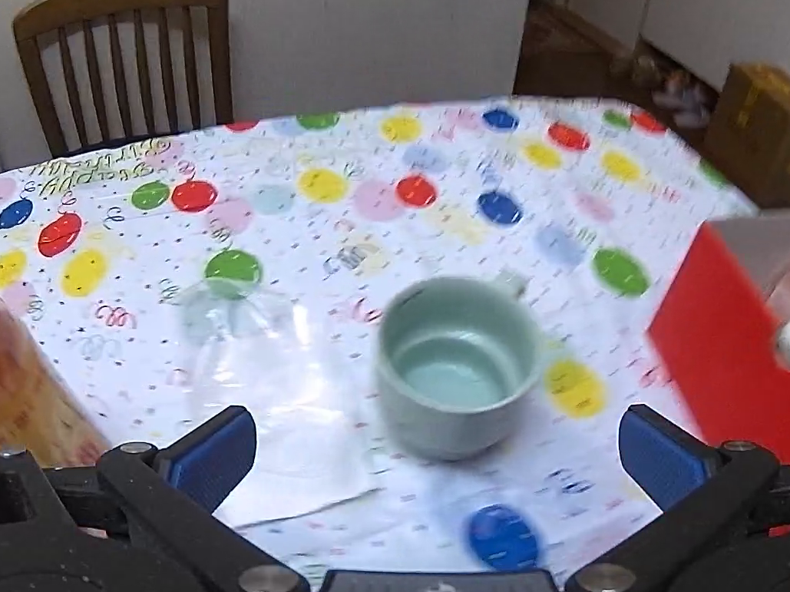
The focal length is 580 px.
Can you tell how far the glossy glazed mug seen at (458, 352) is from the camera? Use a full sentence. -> The estimated depth of the glossy glazed mug seen at (458, 352) from the camera is 33.6cm.
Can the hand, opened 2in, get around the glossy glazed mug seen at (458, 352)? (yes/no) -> No.
